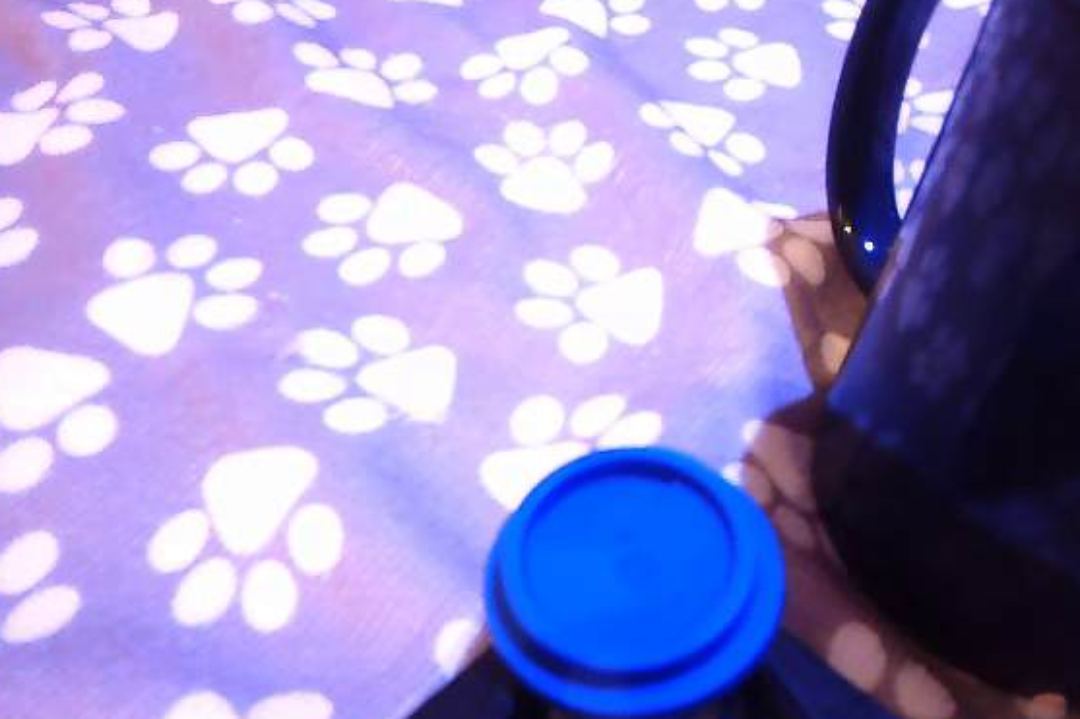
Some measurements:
Any idea how wide the coffee capsule at [635, 578] is?
31 millimeters
the depth at the coffee cup at [1065, 359]?
98 millimeters
